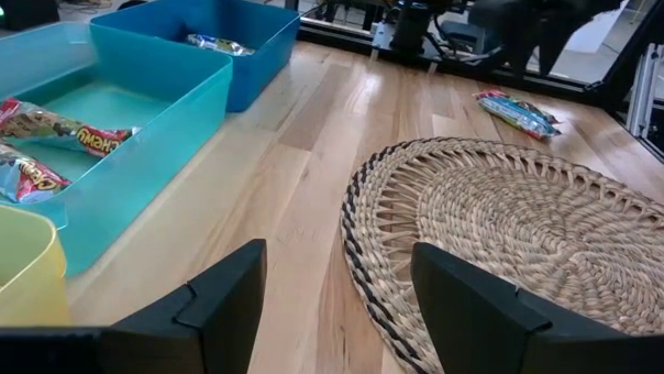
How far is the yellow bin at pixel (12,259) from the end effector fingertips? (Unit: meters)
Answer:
about 0.173 meters
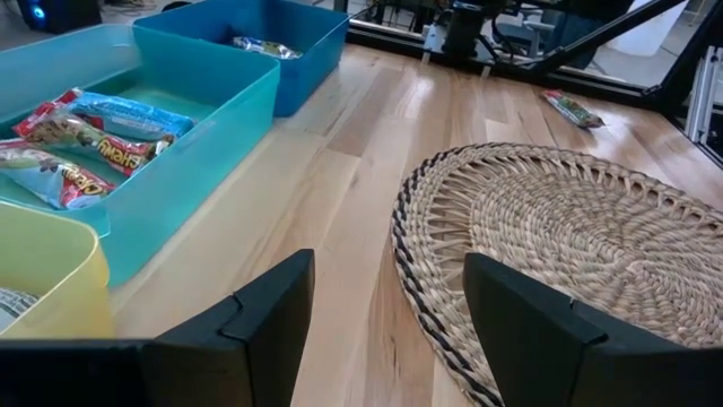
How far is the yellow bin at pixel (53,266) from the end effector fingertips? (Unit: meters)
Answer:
about 0.172 meters
